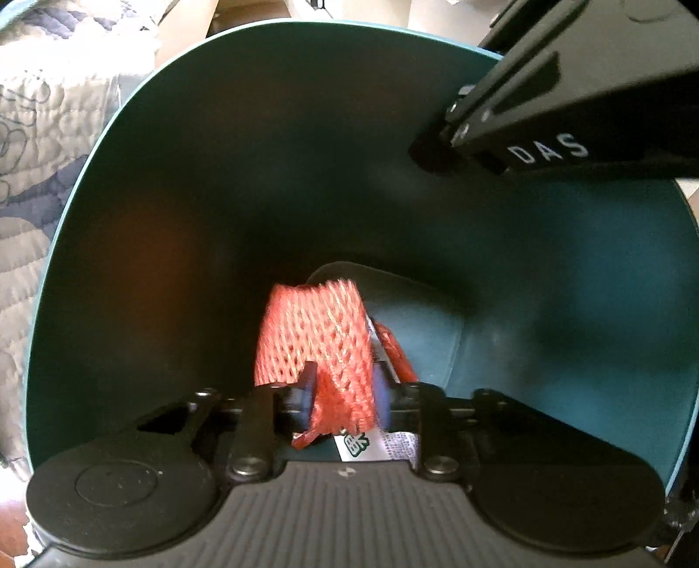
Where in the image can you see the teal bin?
(174, 175)

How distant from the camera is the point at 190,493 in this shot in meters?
0.05

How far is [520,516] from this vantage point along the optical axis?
3.9 cm

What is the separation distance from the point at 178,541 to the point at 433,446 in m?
0.06

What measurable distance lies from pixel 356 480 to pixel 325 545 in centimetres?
1.8

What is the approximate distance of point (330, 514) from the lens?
0.151ft

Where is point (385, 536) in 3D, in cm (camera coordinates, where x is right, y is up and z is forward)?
(0.6, -3.9, 4.0)

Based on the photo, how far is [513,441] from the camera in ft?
0.20

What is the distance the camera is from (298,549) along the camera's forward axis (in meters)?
0.04

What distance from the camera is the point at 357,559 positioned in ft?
0.12

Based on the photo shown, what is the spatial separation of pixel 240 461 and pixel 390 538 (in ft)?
0.12

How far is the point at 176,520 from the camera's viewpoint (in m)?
0.04

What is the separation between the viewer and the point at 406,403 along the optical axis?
0.10 m

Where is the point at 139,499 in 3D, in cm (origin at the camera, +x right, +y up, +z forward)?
(-3.9, -3.9, 4.3)

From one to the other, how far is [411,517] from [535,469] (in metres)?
0.03
